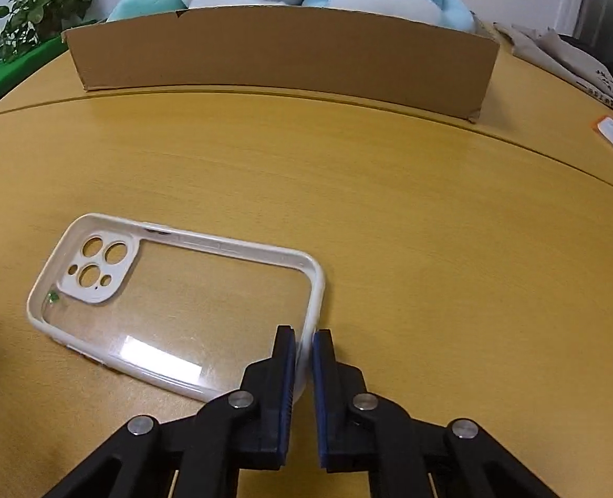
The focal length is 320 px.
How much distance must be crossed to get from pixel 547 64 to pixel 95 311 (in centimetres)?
75.8

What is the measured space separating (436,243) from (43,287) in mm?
220

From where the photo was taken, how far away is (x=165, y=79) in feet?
0.891

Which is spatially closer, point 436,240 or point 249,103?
point 436,240

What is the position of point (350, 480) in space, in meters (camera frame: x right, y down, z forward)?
(0.017, 0.088, 0.099)

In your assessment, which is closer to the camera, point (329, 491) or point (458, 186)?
point (329, 491)

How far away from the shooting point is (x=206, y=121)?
23.6cm

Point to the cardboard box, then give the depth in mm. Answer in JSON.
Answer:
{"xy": [281, 45], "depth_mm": 228}

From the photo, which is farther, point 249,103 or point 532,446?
point 249,103

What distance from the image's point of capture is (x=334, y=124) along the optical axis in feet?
0.763

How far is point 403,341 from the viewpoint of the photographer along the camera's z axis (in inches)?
5.32

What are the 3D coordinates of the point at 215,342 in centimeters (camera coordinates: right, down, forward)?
(-3.9, 4.1, 13.2)

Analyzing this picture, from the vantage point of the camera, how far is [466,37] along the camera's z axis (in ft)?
0.606

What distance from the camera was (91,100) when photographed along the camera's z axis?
28.4 centimetres

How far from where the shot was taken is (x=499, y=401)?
4.55 inches

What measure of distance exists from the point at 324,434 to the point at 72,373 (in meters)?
0.127

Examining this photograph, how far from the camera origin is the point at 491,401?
0.116 m

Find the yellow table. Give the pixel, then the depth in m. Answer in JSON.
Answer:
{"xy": [407, 224], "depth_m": 0.175}

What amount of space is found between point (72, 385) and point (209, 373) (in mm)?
72
